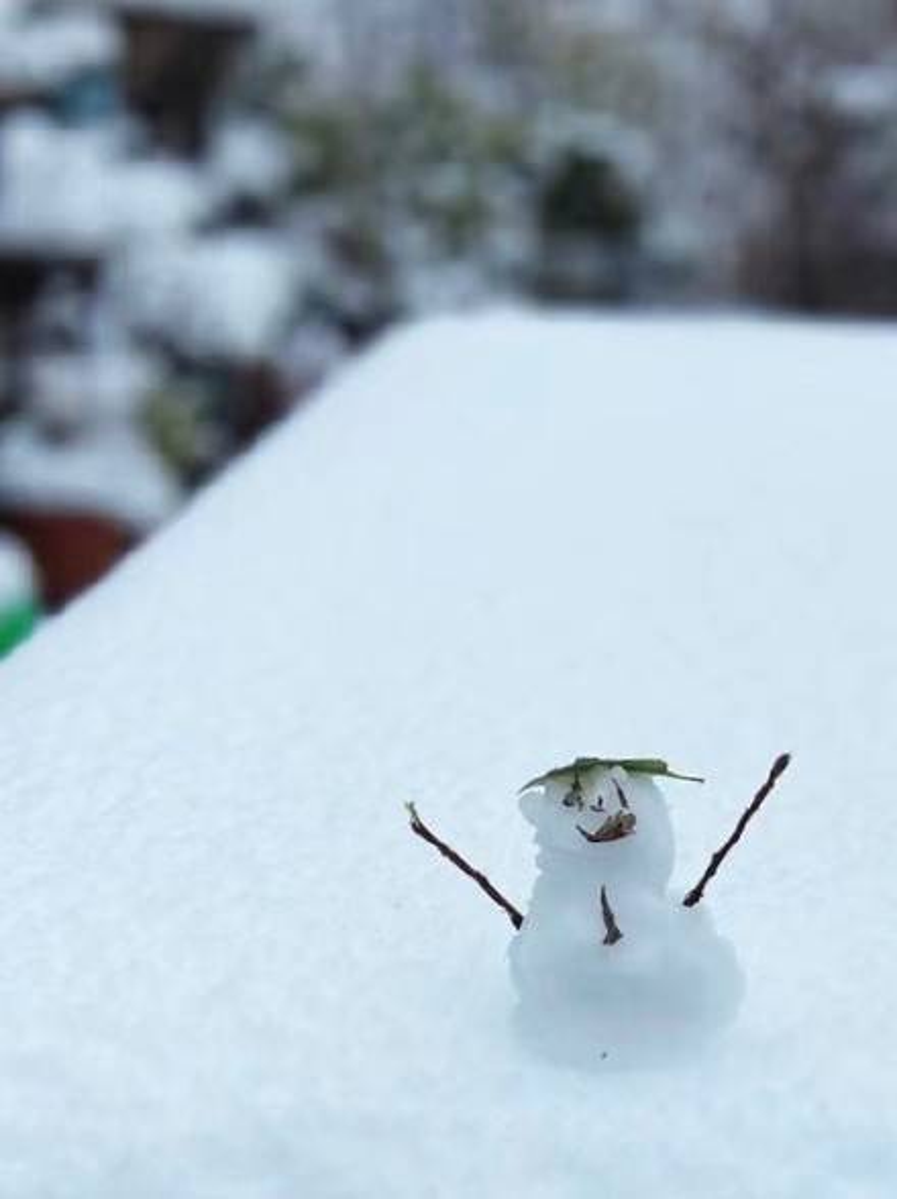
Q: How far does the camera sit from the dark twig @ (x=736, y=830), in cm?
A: 104.0
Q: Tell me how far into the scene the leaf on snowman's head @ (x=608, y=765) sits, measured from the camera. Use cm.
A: 100.5
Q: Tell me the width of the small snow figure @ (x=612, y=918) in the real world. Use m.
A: 0.065
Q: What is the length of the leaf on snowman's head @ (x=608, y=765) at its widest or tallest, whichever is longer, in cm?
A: 6.0
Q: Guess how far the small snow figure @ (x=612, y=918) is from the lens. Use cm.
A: 100.4
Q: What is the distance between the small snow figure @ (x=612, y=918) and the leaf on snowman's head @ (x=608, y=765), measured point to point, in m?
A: 0.051
